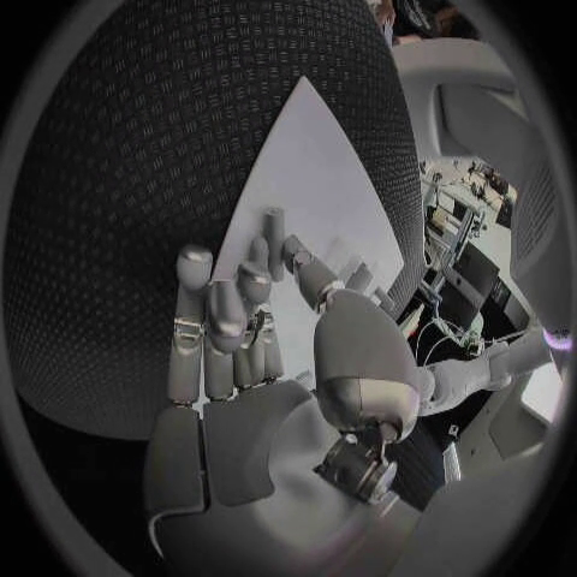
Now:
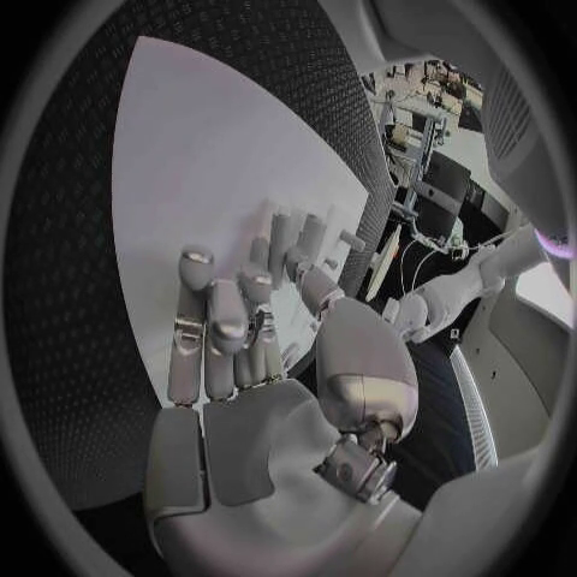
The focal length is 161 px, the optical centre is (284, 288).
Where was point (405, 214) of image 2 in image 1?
[430, 295]
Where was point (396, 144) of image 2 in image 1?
[434, 226]
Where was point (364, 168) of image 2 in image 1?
[405, 236]
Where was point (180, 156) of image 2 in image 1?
[301, 175]
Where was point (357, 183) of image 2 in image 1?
[398, 250]
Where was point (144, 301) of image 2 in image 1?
[232, 261]
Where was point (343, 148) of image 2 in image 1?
[394, 218]
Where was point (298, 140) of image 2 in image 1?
[368, 201]
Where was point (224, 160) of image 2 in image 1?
[324, 193]
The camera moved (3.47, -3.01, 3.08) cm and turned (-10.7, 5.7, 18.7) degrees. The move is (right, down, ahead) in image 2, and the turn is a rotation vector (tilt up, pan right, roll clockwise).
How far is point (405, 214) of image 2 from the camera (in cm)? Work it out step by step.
Same point in image 1: (430, 295)
Lens distortion: too large to triangulate
Estimated depth ~ 94.1 cm
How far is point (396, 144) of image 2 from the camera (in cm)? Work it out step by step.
Same point in image 1: (434, 226)
Lens distortion: too large to triangulate
Estimated depth ~ 83.5 cm
